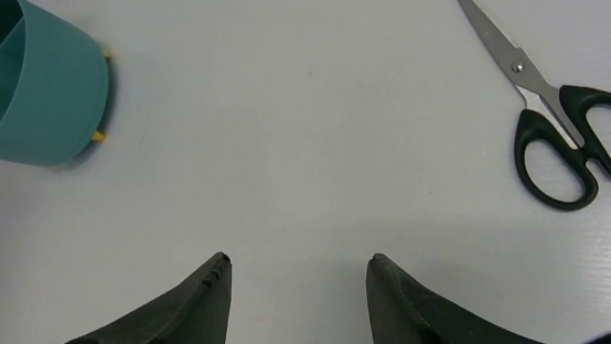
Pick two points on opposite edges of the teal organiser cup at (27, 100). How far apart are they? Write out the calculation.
True size: about 13.9 cm
Edges: (27, 2), (27, 163)
Size in pixels = 163 - 2 = 161 px
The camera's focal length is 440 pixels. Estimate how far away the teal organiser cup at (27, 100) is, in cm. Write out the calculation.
Depth = focal length * true size / size in pixels = 440 * 13.9 / 161 = 38.0 cm
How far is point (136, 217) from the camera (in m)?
0.393
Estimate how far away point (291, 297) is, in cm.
30.1
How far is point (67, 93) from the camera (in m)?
0.380
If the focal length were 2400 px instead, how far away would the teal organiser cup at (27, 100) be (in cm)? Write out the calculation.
Depth = focal length * true size / size in pixels = 2400 * 13.9 / 161 = 207.2 cm
